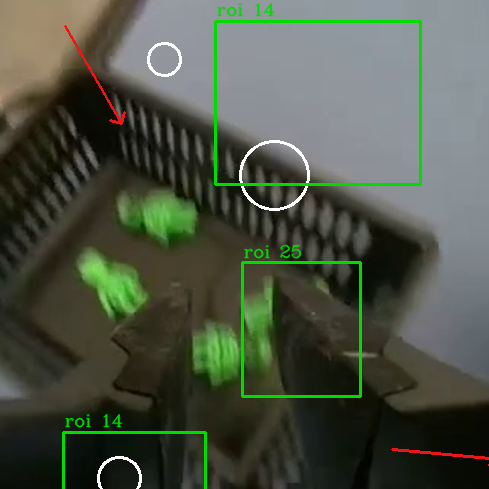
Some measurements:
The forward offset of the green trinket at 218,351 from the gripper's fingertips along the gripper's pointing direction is 2.6 in.
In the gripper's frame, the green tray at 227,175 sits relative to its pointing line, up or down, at 0.2 in up.
